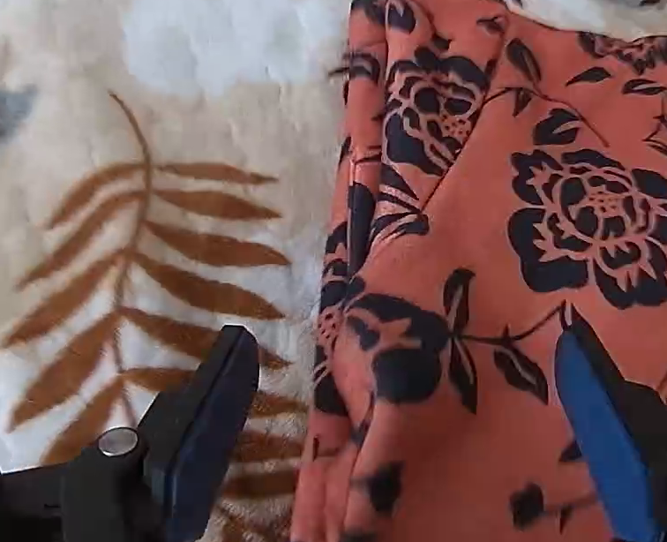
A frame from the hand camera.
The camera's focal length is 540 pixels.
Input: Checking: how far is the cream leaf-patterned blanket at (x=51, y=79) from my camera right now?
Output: Looks like 203 mm.
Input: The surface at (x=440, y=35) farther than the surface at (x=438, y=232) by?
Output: Roughly 49 mm.
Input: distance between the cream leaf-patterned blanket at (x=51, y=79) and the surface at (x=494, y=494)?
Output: About 227 mm apart.
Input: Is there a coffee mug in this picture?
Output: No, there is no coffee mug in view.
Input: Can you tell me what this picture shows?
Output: An orange-red cloth with a dark floral print lies on a soft cream cover decorated with a brown leaf design, with two gripper jaws in the foreground.
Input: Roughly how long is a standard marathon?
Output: About 42 kilometres
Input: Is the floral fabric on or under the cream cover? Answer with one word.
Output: On
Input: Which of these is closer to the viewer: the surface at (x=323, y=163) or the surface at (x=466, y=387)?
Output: The nearer one is the surface at (x=466, y=387).
